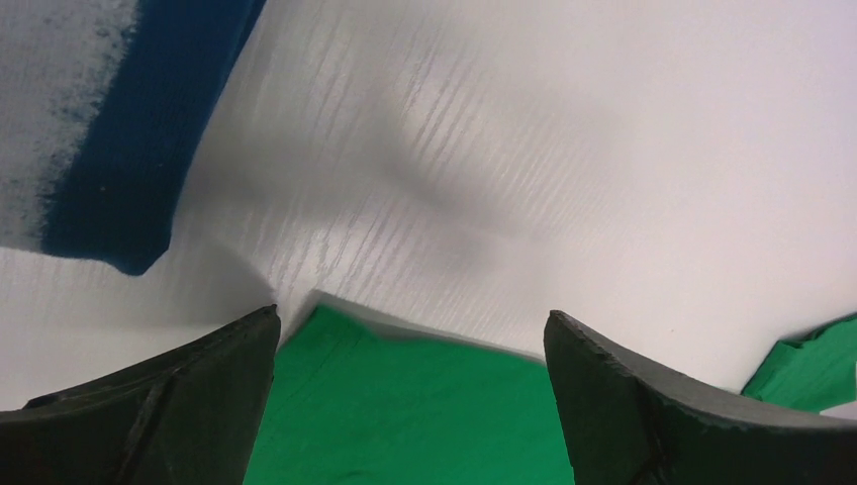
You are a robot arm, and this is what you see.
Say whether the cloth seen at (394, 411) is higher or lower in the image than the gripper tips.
Lower.
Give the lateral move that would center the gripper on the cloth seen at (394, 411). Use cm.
1.1 cm left.
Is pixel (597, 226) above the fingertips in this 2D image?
Yes.
